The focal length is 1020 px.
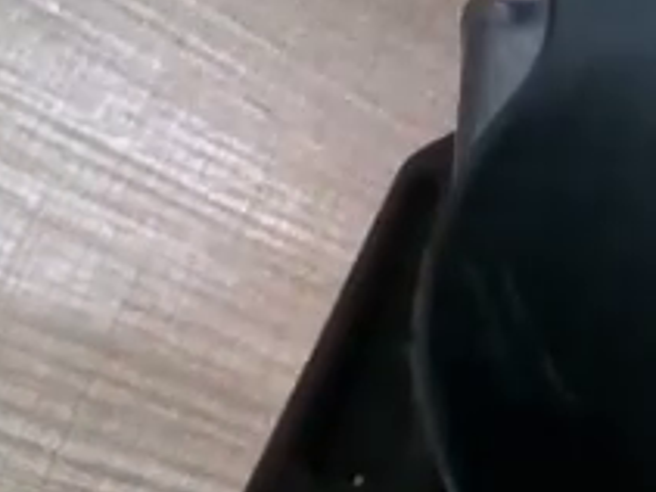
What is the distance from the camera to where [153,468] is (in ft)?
0.594

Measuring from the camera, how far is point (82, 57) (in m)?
0.183

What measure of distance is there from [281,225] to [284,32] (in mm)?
36

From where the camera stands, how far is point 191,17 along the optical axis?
0.190 m

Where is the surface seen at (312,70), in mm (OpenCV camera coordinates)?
(-2, -33, 196)

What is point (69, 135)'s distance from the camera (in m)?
0.182

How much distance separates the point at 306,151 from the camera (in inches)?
7.68

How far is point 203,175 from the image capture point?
189mm

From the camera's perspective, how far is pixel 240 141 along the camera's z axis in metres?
0.191

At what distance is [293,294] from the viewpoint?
19.2cm

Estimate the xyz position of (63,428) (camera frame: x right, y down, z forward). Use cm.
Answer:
(-4.1, 2.9, 17.7)

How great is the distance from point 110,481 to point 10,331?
29 millimetres

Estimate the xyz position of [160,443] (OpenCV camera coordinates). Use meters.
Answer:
(-0.027, 0.033, 0.182)

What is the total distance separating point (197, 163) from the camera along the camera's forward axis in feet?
0.618

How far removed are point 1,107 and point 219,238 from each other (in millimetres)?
41
